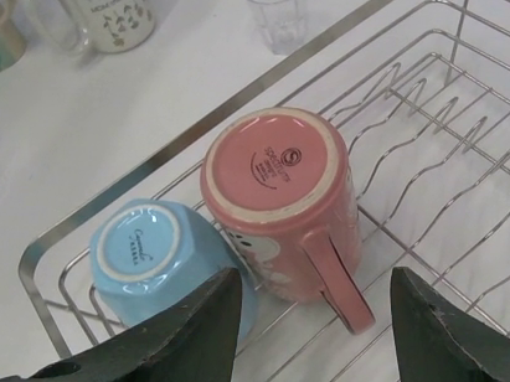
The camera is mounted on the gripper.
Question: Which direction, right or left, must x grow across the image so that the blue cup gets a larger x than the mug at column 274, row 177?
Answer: Left

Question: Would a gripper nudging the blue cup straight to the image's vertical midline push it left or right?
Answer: Right

